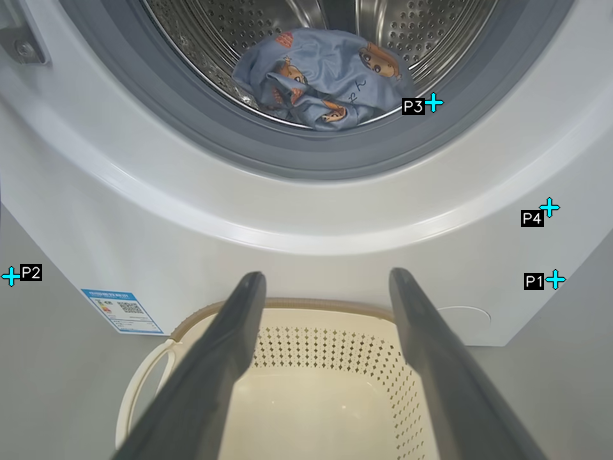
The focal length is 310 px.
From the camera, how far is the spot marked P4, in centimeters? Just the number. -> 25.5
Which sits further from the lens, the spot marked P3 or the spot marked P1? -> spot marked P1
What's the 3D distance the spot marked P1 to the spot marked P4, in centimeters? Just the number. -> 11.0
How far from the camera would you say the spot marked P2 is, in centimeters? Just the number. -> 57.8
